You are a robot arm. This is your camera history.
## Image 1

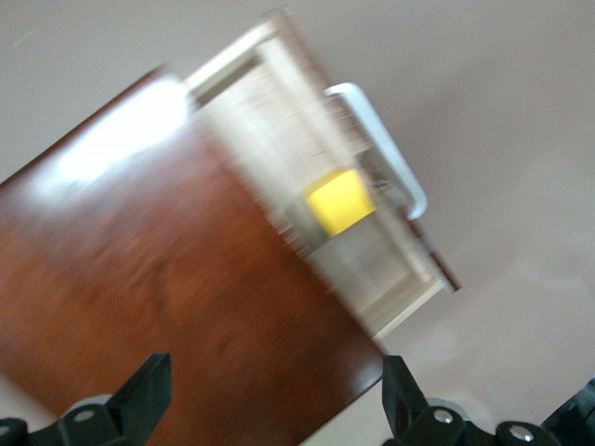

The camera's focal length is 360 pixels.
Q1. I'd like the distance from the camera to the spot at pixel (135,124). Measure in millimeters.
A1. approximately 268 millimeters

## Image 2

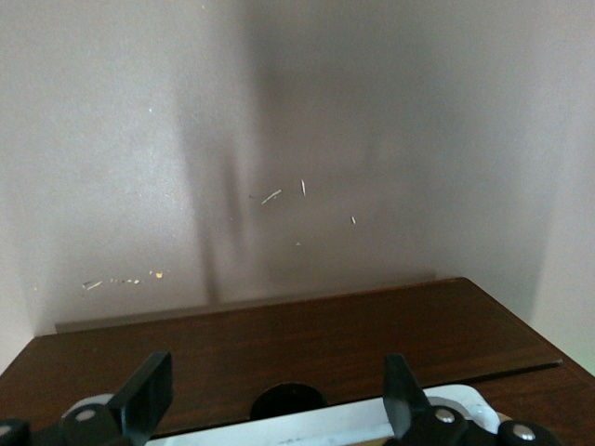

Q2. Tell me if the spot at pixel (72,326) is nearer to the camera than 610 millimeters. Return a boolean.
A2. true

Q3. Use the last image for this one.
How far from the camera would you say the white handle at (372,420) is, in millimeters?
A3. approximately 149 millimeters

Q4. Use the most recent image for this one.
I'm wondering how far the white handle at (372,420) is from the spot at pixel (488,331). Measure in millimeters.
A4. approximately 129 millimeters

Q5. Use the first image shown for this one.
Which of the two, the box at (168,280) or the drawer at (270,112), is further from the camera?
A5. the drawer

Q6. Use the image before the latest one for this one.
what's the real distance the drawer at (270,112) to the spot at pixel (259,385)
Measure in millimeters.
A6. approximately 268 millimeters

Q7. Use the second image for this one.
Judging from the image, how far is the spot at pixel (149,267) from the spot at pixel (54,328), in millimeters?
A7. approximately 84 millimeters

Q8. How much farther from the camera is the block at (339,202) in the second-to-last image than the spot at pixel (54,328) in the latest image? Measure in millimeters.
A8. 98 millimeters

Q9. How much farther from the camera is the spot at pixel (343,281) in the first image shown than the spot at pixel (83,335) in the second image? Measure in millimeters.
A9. 176 millimeters

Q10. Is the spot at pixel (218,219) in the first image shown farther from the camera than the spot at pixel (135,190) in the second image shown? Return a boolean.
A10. true

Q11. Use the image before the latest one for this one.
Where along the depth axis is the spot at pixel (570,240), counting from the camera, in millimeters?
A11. approximately 633 millimeters

